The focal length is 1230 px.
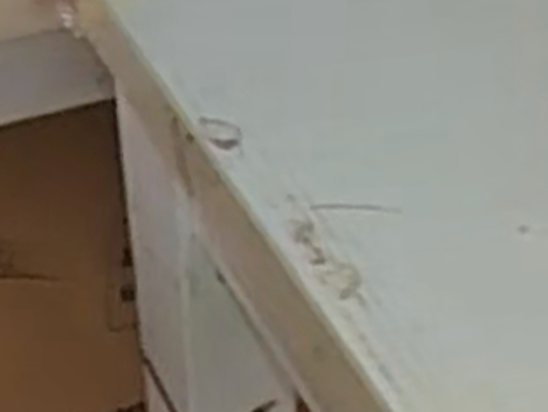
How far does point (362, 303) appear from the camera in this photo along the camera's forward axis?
0.999ft

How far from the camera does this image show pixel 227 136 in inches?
13.75

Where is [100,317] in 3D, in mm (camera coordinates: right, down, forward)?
(-93, 60, 677)

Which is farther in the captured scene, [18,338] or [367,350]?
[18,338]

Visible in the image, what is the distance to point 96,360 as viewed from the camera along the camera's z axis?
0.70 m

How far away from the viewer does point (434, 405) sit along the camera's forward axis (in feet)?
0.93

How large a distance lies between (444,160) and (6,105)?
7.18 inches

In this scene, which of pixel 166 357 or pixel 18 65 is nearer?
pixel 18 65

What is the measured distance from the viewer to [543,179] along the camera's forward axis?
0.34 m

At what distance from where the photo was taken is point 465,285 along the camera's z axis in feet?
1.01

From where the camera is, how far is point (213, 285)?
45.1 cm

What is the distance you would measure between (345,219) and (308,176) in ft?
0.07

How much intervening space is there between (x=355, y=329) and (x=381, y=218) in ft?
0.12

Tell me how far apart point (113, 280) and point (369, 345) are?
1.233 ft

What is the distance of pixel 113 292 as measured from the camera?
0.66m

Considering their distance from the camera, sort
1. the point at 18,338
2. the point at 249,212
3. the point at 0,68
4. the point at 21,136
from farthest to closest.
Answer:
the point at 18,338 > the point at 21,136 > the point at 0,68 > the point at 249,212

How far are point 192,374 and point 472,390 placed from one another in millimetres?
220

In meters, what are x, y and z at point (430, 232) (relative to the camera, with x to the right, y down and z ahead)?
(0.041, 0.007, 0.320)

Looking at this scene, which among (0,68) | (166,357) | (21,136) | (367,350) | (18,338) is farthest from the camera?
(18,338)

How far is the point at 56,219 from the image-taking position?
608 millimetres

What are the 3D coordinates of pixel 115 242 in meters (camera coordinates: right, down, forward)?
(-0.080, 0.019, 0.641)

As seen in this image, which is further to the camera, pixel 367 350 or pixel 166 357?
pixel 166 357
